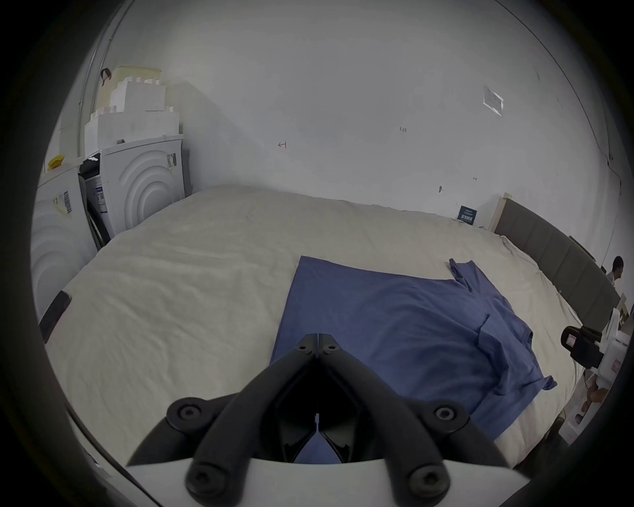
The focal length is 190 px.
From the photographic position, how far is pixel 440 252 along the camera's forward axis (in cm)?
58.5

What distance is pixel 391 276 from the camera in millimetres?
424

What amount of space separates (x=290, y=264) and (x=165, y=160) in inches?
36.24

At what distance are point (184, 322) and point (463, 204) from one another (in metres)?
1.53

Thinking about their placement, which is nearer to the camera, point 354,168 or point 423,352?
point 423,352

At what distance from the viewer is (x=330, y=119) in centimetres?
82.5

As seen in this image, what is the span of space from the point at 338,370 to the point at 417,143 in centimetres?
118.0

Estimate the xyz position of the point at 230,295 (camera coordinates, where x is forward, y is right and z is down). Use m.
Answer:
(0.322, -0.162, 0.077)

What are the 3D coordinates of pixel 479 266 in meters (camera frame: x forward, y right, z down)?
(0.539, 0.619, 0.045)

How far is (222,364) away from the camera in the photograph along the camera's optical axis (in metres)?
0.21

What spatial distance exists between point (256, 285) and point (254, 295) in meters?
0.03

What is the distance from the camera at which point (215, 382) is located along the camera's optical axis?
190 millimetres

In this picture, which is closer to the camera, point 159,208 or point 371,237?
point 371,237

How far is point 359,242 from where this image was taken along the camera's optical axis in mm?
562

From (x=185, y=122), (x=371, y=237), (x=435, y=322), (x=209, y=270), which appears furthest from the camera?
(x=185, y=122)

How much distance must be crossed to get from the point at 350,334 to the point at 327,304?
0.241ft

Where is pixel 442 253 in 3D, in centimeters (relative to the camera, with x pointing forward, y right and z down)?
(58.2, 45.0, -0.3)

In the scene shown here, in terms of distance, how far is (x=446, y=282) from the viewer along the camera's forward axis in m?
0.42

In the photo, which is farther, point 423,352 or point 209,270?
point 209,270

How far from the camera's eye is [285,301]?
33.4 cm

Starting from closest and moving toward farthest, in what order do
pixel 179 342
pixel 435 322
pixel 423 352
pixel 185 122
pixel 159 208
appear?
1. pixel 179 342
2. pixel 423 352
3. pixel 435 322
4. pixel 159 208
5. pixel 185 122

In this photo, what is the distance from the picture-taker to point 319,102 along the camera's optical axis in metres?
0.77

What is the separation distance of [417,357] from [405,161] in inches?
40.39
